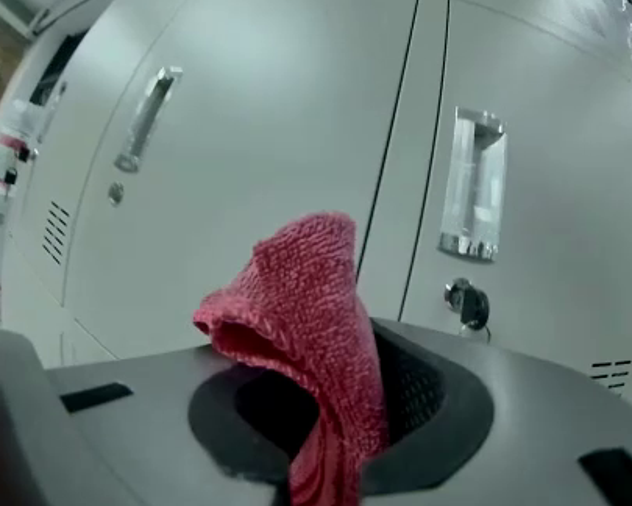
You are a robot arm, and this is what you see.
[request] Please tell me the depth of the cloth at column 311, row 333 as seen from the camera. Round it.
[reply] 2 inches.
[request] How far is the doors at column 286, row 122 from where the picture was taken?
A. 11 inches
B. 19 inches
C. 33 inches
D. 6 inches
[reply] D
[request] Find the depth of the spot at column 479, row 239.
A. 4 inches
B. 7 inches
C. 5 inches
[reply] C
